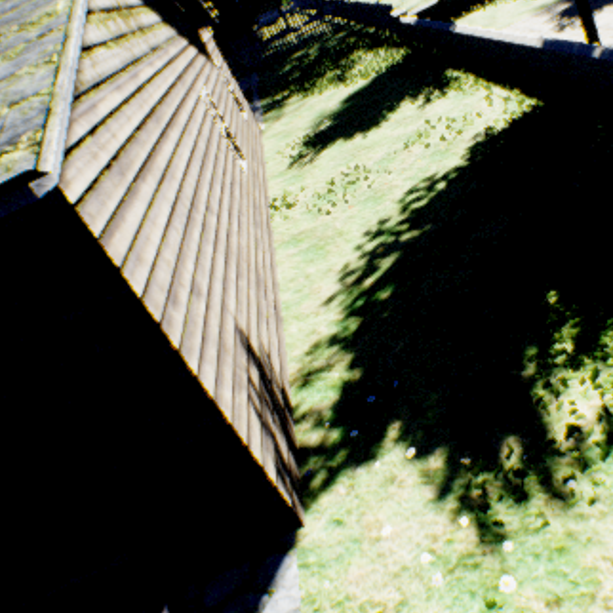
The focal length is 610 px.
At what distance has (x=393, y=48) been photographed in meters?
20.2

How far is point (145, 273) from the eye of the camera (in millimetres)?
4376

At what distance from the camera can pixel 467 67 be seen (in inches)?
539

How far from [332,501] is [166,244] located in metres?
2.47

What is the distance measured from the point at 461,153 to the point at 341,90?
375 inches

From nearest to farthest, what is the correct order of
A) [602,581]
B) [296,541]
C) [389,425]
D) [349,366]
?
[602,581], [296,541], [389,425], [349,366]

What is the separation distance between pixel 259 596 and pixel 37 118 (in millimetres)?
3837

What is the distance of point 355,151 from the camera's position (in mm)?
12521

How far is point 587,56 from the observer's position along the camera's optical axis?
8438 millimetres

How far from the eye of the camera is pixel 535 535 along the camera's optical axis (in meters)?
4.07

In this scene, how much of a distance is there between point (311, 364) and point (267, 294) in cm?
136

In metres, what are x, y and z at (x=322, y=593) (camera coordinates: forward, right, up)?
(4.62, 0.15, -1.96)

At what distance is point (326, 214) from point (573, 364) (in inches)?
237

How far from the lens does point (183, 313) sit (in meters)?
4.73

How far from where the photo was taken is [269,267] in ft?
29.2

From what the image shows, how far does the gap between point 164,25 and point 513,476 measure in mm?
9070

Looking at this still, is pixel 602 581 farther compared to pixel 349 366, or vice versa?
pixel 349 366

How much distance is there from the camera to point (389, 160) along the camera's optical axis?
36.3 feet

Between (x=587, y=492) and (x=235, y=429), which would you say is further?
(x=235, y=429)

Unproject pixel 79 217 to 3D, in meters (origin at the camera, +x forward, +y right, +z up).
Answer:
(3.83, -1.34, 0.56)

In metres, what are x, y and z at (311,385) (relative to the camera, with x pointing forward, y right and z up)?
(6.64, 0.08, -0.79)

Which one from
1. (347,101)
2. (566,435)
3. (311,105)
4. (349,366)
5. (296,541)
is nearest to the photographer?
(566,435)

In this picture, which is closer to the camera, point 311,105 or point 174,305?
point 174,305
